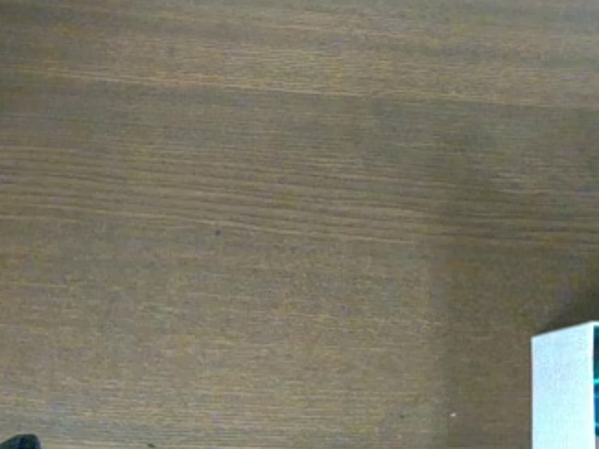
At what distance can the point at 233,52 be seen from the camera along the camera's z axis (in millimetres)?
449

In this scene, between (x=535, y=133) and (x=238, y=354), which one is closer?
(x=238, y=354)

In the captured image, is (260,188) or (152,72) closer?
(260,188)

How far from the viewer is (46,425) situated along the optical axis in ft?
1.255

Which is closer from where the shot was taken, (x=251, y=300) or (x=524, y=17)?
(x=251, y=300)

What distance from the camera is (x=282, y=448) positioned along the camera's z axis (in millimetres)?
367

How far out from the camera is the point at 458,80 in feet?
1.411

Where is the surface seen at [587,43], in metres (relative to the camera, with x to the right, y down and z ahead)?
(0.212, -0.134, 0.431)

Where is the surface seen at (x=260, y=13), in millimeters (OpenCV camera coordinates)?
(-28, -157, 457)

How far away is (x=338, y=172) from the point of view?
417 millimetres

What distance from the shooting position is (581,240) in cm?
38.9

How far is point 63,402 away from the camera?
386mm

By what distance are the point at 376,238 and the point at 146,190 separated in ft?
0.531

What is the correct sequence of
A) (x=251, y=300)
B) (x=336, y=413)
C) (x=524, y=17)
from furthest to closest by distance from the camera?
(x=524, y=17) > (x=251, y=300) > (x=336, y=413)

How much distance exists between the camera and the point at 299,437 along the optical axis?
36.8 cm

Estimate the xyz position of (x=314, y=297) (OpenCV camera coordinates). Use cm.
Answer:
(1.0, 4.8, 39.3)

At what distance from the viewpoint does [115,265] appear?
40.9cm

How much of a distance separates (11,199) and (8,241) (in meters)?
0.030

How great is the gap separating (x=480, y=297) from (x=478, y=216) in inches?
2.20

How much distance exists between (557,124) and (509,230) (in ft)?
0.289

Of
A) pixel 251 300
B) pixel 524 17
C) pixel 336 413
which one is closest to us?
pixel 336 413

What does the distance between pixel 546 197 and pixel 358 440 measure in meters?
0.206

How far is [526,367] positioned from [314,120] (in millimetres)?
221
